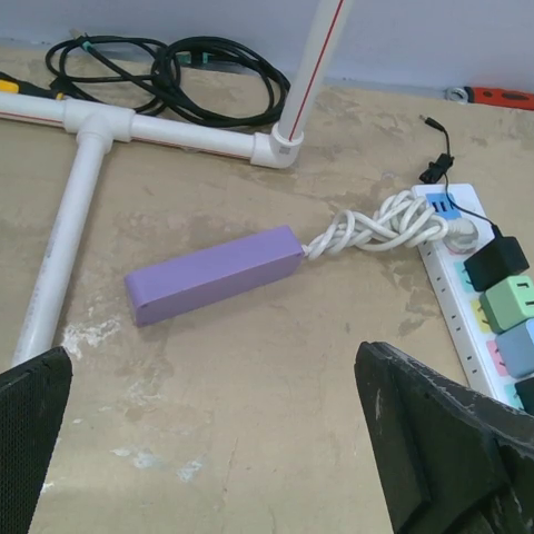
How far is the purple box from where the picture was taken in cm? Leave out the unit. 39.5
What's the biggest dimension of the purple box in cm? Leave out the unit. 15.6
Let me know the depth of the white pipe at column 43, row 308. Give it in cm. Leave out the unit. 38.1
